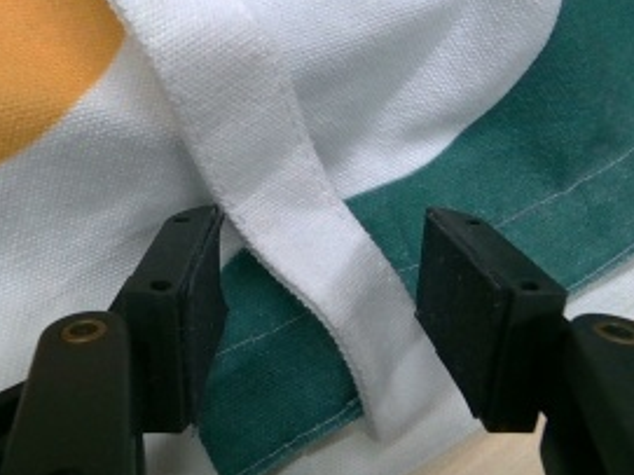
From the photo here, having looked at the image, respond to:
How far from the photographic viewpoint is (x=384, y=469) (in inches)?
4.63

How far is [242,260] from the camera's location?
0.348ft

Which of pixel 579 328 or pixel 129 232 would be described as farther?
pixel 129 232

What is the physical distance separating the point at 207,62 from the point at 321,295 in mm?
49

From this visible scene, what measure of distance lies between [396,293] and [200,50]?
0.199 ft

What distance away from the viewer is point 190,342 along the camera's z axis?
0.247 ft

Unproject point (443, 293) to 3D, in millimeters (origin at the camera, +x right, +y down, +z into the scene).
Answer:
(23, 10, 94)

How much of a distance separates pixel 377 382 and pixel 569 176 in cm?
8.2

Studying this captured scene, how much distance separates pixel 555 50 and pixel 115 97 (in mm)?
113

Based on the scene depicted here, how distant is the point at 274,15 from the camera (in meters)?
0.10

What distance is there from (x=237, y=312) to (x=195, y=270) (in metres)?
0.03

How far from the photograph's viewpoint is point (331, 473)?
0.11m

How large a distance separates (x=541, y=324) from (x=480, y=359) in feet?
0.04

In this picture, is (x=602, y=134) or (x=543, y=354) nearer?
(x=543, y=354)

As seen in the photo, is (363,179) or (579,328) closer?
(579,328)

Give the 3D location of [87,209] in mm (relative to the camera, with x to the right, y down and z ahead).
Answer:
(-42, -5, 90)

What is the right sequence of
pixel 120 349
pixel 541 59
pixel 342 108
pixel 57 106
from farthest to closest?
pixel 541 59 → pixel 342 108 → pixel 57 106 → pixel 120 349

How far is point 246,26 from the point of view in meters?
0.10

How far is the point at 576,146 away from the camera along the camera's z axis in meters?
0.14

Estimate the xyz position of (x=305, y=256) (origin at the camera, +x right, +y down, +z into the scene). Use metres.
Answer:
(-0.002, 0.004, 0.097)

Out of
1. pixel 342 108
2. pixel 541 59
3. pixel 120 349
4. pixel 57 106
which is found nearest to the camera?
pixel 120 349

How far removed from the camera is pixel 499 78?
5.20 inches

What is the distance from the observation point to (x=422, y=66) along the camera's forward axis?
0.403 ft
